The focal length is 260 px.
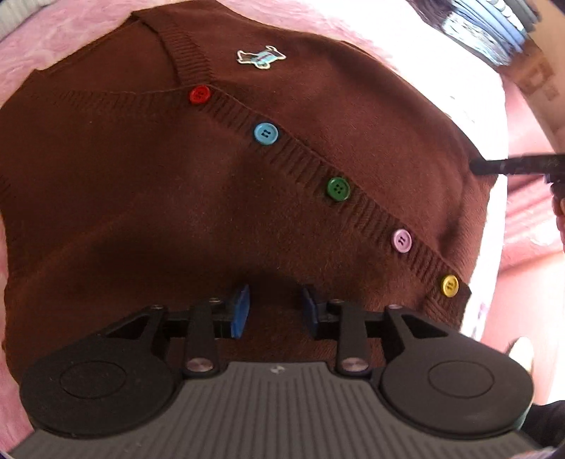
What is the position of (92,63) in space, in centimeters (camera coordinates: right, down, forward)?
(-19.2, -17.0, 18.0)

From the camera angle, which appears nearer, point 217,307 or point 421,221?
point 217,307

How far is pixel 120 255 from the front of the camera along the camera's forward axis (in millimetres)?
137

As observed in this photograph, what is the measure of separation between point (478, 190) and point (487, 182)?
33mm

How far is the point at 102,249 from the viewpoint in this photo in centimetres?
13.5

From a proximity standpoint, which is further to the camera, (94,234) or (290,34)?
(290,34)

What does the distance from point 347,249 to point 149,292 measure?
0.409 ft

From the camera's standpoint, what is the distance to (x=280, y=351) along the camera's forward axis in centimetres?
13.8

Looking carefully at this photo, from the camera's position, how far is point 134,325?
0.269 feet

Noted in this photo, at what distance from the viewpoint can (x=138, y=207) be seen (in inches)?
5.88

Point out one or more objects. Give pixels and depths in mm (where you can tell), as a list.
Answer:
- brown knit vest (148, 184): 157 mm
- blanket (53, 38)

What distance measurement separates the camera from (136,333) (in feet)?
0.27

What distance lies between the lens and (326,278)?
0.16m

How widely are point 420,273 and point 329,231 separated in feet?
0.27

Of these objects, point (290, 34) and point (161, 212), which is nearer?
point (161, 212)

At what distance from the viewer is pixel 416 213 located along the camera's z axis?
0.650ft

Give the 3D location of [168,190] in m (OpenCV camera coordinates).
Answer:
(-0.070, -0.024, 0.157)

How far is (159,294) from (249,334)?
0.06 m
